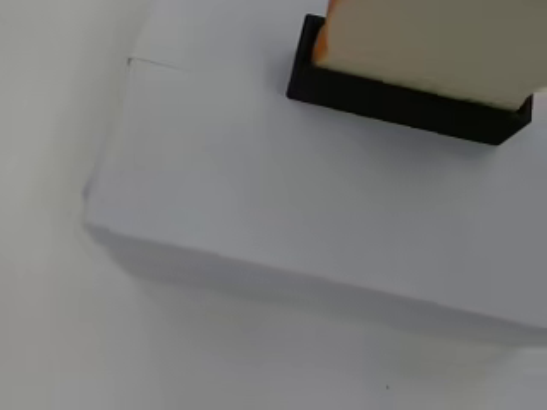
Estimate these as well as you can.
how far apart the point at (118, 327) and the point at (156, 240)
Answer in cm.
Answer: 11.3cm.
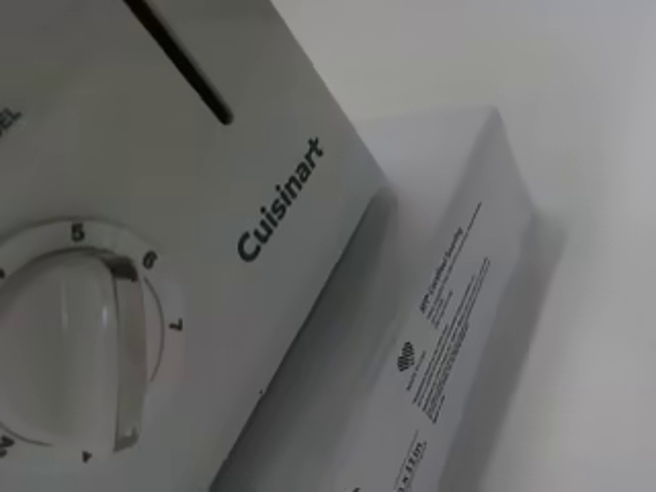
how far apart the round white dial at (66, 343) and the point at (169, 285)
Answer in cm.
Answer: 2.7cm.
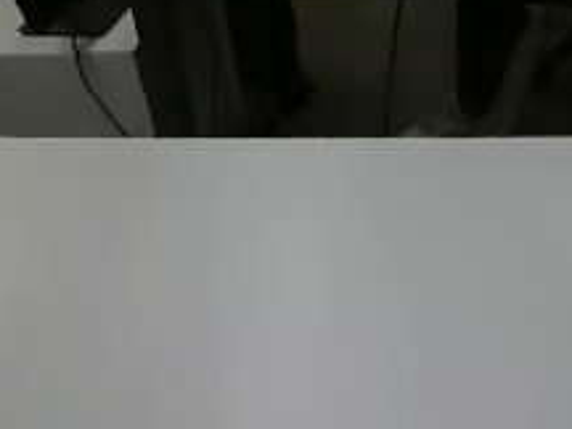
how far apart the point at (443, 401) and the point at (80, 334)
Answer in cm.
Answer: 19.7cm.
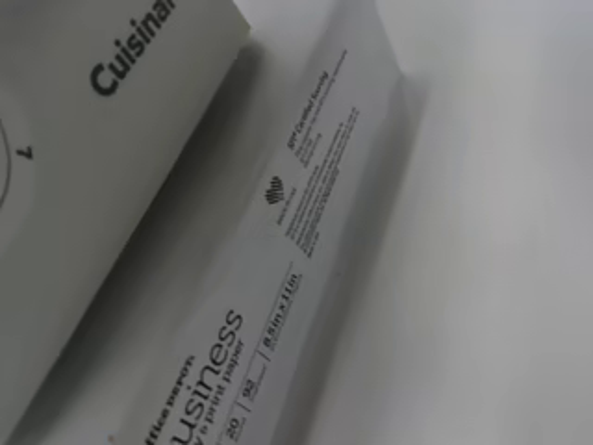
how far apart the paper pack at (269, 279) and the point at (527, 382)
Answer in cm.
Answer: 7.2cm.
